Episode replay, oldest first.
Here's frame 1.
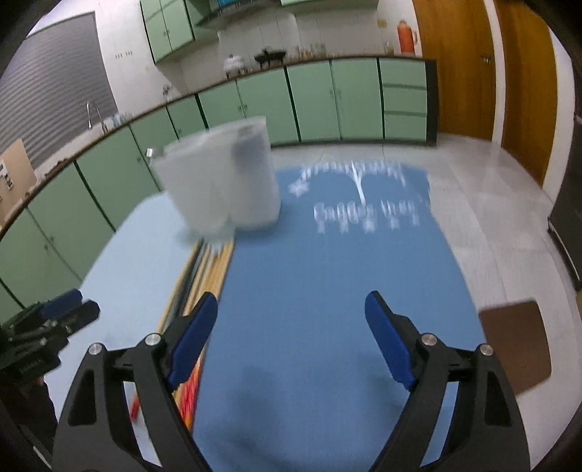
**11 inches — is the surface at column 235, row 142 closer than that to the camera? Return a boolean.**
true

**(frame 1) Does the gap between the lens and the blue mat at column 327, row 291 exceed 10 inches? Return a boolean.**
false

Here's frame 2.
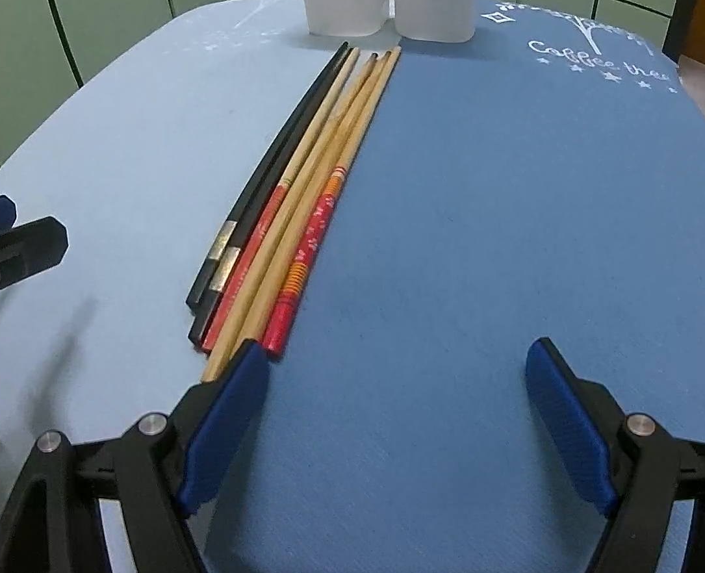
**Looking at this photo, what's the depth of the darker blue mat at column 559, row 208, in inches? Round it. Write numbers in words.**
six inches

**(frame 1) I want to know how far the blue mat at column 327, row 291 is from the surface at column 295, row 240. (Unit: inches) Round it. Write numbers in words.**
three inches

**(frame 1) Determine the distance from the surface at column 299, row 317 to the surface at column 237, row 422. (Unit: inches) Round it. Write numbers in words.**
four inches

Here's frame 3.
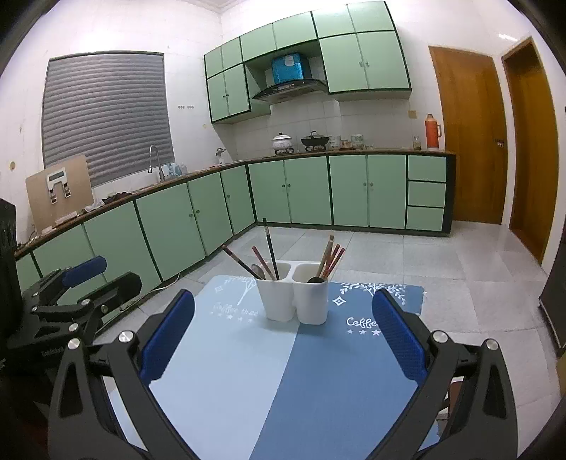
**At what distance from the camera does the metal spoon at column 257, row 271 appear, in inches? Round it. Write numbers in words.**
eighteen inches

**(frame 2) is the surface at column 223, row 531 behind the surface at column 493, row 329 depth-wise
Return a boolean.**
false

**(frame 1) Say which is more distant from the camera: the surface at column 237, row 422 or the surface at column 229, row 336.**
the surface at column 229, row 336

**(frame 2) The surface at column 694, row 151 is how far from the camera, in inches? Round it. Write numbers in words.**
seven inches

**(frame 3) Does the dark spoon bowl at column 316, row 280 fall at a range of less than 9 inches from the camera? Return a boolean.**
false

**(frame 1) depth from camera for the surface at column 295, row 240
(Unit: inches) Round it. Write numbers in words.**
ten inches

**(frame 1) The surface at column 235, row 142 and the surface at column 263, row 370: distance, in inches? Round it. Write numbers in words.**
eight inches

